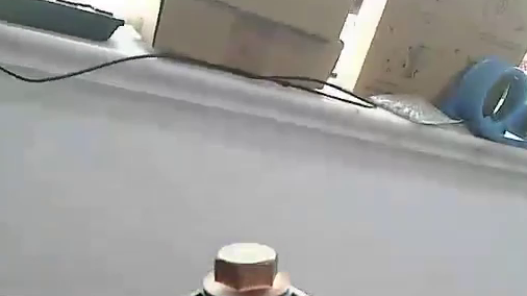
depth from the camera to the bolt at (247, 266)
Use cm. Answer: around 11.3 centimeters
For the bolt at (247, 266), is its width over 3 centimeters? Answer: no
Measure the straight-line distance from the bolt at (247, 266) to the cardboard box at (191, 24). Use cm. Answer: around 31.8 centimeters
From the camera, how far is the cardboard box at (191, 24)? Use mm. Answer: around 379 millimeters
